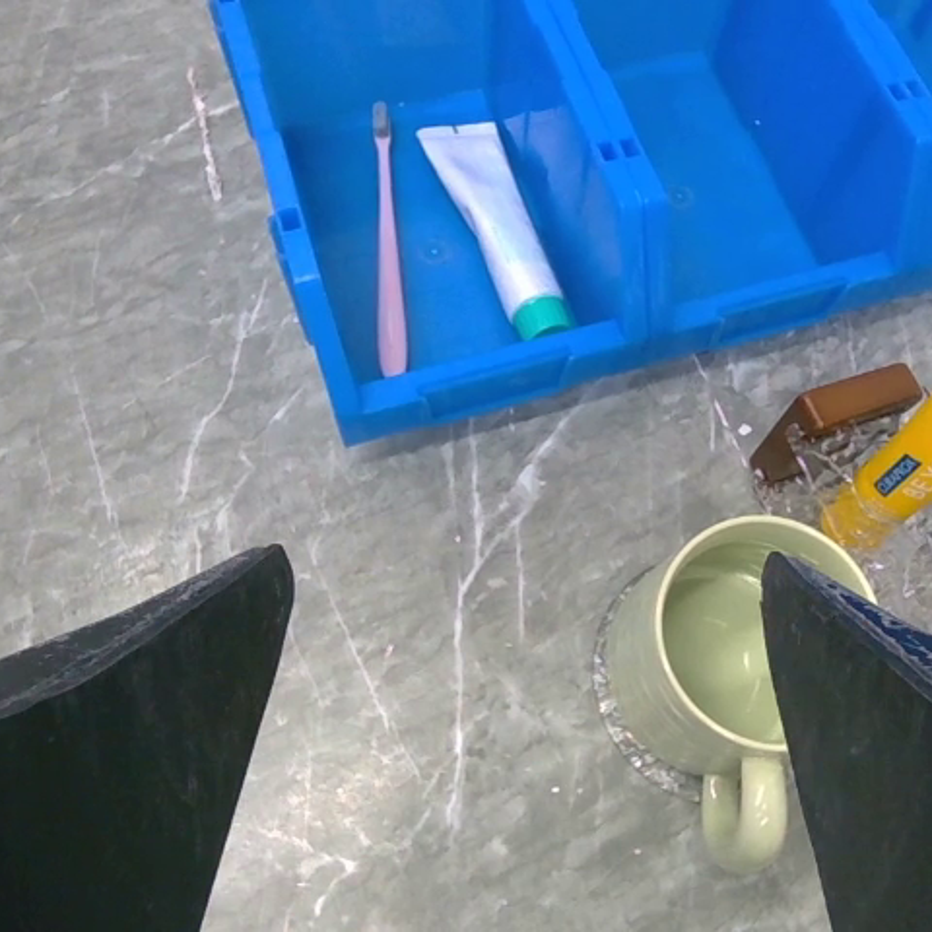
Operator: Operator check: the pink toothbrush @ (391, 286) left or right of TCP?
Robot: left
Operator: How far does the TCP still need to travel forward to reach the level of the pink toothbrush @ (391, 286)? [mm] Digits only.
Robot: 282
